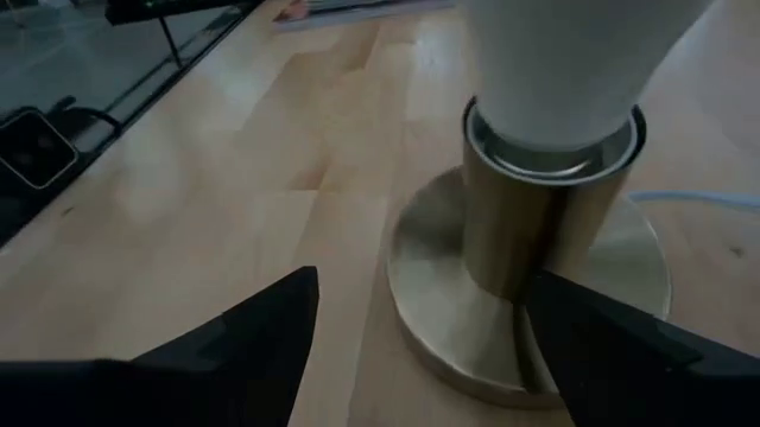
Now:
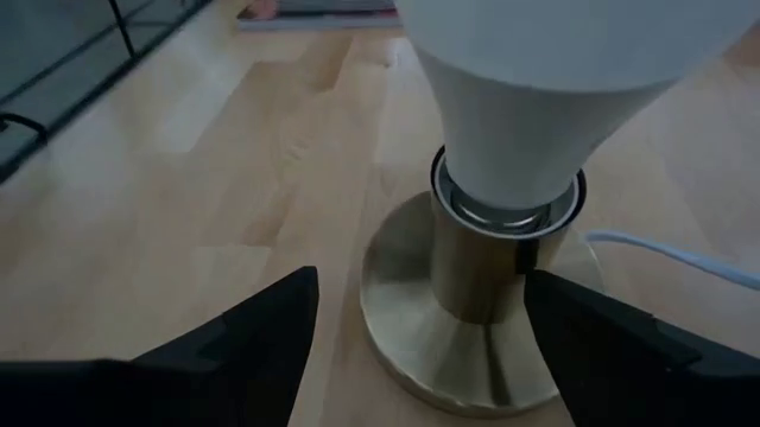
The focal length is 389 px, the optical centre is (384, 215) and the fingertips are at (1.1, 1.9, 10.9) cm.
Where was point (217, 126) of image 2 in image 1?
[262, 108]
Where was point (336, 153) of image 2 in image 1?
[370, 116]
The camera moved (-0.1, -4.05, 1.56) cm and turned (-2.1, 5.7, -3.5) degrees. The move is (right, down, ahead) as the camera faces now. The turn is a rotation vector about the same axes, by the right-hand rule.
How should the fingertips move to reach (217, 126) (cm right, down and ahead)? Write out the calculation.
Same point in image 1: (262, 108)
Lens distortion: small
Corrected for the turn = (262, 108) rotated by (2.1, -5.7, 3.5) degrees = (224, 79)
Shift in y = 79 − 126 = -47 px
Pixels from centre = 79 − 215 = -136 px
Depth = (focal length × move down − pixels from centre × move ahead) / shift = (389 × (-4.05) − (-136) × 1.56) / (-47) = (-1575.45 − (-212.16)) / (-47) = -1363.29 / (-47) = 29.0 cm
Right of the camera = (x − centre x) × depth / focal length = (217 − 384) × 29.0 / 389 = -12.4 cm
Down from the camera = (y − centre y) × depth / focal length = (126 − 215) × 29.0 / 389 = -6.6 cm
From the fingertips = (right, down, depth) − fingertips = (-12.4, -6.6, 29.0) − (1.1, 1.9, 10.9) = (-13.5, -8.5, 18.1) cm
Between the fingers? no
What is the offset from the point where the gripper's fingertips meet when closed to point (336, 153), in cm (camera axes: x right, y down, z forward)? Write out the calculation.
Same point in image 1: (370, 116)
Lens distortion: small
Corrected for the turn = (370, 116) rotated by (2.1, -5.7, 3.5) degrees = (337, 98)
Shift in y = 98 − 153 = -55 px
Pixels from centre = 98 − 215 = -117 px
Depth = (focal length × move down − pixels from centre × move ahead) / shift = (389 × (-4.05) − (-117) × 1.56) / (-55) = (-1575.45 − (-182.52)) / (-55) = -1392.93 / (-55) = 25.3 cm
Right of the camera = (x − centre x) × depth / focal length = (336 − 384) × 25.3 / 389 = -3.1 cm
Down from the camera = (y − centre y) × depth / focal length = (153 − 215) × 25.3 / 389 = -4.0 cm
From the fingertips = (right, down, depth) − fingertips = (-3.1, -4.0, 25.3) − (1.1, 1.9, 10.9) = (-4.2, -5.9, 14.4) cm
Between the fingers? no
